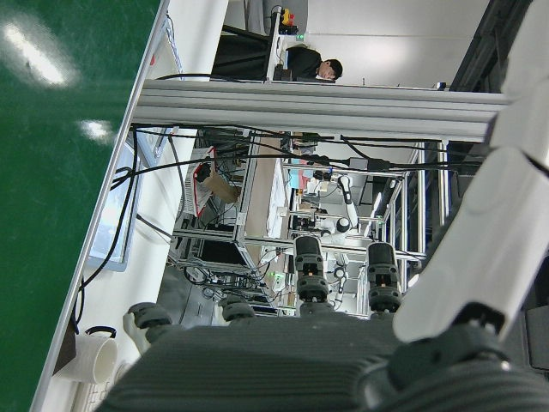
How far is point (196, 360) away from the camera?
92 mm

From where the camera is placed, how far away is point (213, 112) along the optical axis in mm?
563

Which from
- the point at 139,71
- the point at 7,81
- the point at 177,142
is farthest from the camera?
the point at 177,142

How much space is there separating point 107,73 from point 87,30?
44 millimetres

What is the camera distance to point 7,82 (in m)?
0.248

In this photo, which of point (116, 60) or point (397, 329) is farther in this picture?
point (116, 60)

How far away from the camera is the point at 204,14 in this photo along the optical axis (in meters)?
1.318

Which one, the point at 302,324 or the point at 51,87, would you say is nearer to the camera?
the point at 302,324

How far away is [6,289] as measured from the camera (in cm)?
26.2

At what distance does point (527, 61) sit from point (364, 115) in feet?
1.386

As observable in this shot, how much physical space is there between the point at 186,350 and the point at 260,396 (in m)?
0.021

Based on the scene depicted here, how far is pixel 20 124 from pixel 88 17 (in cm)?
11.6

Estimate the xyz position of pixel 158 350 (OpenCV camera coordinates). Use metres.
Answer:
(-0.028, 0.034, 0.096)

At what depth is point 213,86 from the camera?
1.883ft

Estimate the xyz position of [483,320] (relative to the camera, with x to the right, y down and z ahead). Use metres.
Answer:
(0.046, 0.025, 0.087)

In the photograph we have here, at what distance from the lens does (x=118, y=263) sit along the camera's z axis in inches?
33.97

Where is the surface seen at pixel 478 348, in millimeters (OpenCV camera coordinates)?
(42, 29, 81)

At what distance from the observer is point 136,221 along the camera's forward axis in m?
0.999

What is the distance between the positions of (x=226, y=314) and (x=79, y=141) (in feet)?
0.701

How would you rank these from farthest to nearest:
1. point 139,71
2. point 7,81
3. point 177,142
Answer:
point 177,142 > point 139,71 > point 7,81

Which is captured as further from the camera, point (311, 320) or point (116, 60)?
point (116, 60)

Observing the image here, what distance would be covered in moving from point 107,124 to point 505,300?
360 millimetres

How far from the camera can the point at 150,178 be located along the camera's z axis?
3.382 feet
